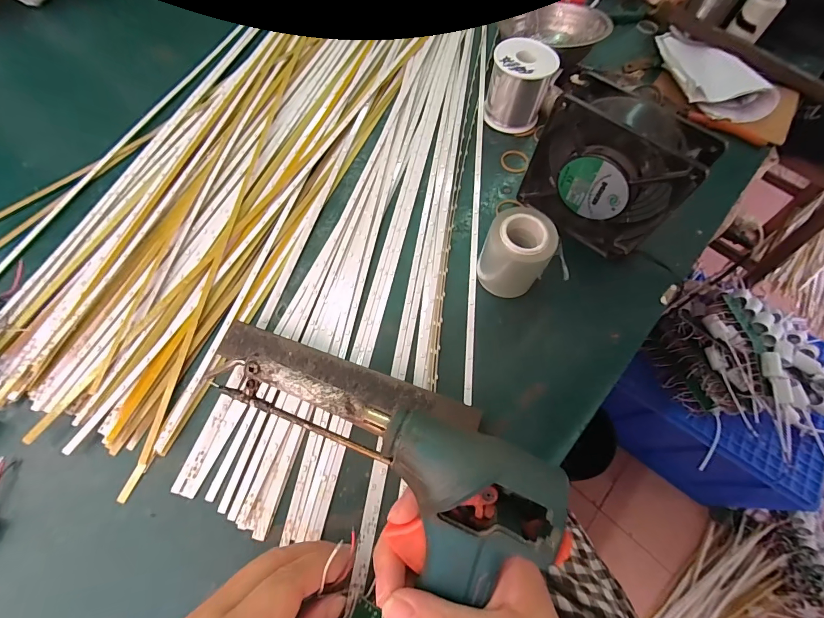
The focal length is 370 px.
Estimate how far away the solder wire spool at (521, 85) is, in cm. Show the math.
Edge pixels: (520, 37), (520, 133)
Real size ≈ 10.6 cm
Size in pixels = 133 − 37 = 96 px
Distance from the camera = focal length × real size / size in pixels = 370 × 10.6 / 96 = 40.9 cm
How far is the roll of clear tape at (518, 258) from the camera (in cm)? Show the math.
Edge pixels: (540, 212), (488, 292)
Real size ≈ 8.2 cm
Size in pixels = √((540 − 488)² + (292 − 212)²) = 95 px
Distance from the camera = focal length × real size / size in pixels = 370 × 8.2 / 95 = 31.9 cm
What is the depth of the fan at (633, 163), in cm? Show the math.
Edge pixels: (556, 96), (707, 178)
Real size ≈ 14.9 cm
Size in pixels = √((707 − 556)² + (178 − 96)²) = 172 px
Distance from the camera = focal length × real size / size in pixels = 370 × 14.9 / 172 = 32.1 cm
